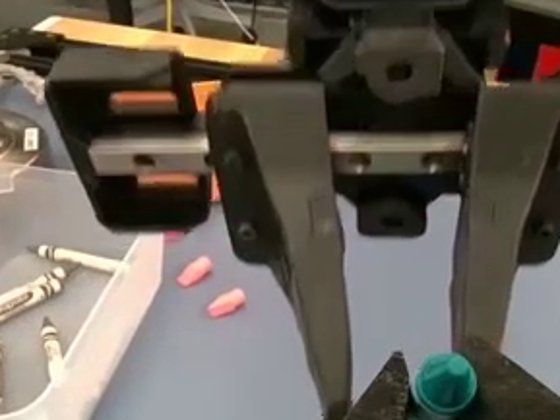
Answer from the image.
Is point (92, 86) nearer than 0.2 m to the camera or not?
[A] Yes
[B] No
A
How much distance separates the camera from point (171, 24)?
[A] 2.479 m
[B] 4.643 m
A
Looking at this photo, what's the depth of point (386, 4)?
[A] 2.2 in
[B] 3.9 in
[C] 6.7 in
C
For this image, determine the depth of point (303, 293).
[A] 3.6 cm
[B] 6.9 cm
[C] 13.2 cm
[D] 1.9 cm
C
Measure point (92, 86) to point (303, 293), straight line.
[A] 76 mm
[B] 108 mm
A
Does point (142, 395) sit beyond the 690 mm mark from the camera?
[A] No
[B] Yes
A
